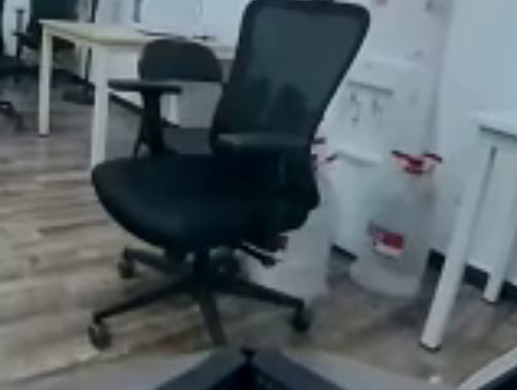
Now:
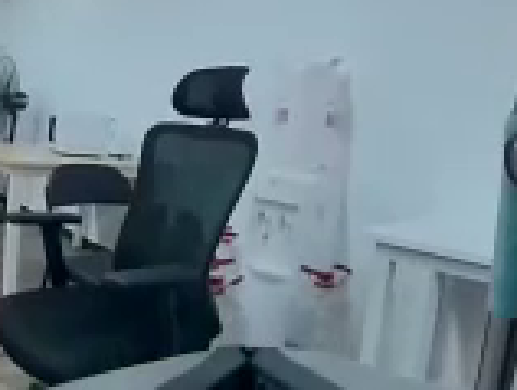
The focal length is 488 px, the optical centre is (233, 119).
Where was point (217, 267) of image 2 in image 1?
[316, 143]
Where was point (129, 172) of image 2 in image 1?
[222, 50]
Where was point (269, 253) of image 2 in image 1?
[359, 137]
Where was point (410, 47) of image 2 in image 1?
out of view
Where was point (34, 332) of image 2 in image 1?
[138, 195]
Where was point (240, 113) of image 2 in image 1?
out of view
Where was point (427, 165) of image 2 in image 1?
out of view
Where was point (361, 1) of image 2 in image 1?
out of view
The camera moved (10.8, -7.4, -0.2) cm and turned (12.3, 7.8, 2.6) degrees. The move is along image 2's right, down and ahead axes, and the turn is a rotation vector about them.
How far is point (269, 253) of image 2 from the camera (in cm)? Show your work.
Same point in image 1: (359, 137)
Lens distortion: small
Without the rotation = (359, 137) rotated by (-12.3, -7.8, -2.6) degrees = (296, 238)
Shift in x = 296 - 269 = 27 px
Pixels from centre = 296 - 233 = 63 px
Depth = (focal length * move right - pixels from centre * move ahead) / shift = (488 * 10.8 - 63 * (-0.2)) / 27 = (5270.4 - (-12.6)) / 27 = 5283 / 27 = 195.7 cm
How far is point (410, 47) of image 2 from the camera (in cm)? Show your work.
Same point in image 1: out of view, so can't triangulate
Depth by eye ~ 188.1 cm
